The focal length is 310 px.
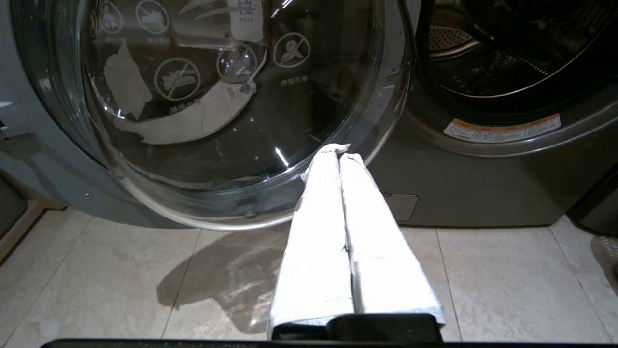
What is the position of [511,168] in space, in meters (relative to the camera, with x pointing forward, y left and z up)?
(0.719, -0.473, 0.024)

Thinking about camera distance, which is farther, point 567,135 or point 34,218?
point 34,218

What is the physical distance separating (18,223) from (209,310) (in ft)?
2.067

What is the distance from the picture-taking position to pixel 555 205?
2.703ft

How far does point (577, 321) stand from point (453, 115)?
57.5 centimetres

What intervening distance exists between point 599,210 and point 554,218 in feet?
0.353

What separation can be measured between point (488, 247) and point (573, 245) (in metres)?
0.242

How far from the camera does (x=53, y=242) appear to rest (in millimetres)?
880

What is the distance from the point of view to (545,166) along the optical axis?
2.345 ft

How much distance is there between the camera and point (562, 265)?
82.4 cm

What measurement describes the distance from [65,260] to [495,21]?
4.785 ft

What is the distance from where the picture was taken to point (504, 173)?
0.732 metres

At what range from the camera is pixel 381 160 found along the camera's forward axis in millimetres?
722

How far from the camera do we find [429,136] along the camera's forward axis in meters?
0.680

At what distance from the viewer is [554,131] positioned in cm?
66.9

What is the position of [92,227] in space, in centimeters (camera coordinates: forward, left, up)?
(91.2, 63.1, -14.4)

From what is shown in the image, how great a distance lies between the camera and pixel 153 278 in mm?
805

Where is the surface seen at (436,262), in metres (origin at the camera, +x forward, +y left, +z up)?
(0.832, -0.344, -0.224)

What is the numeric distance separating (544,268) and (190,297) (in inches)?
36.09
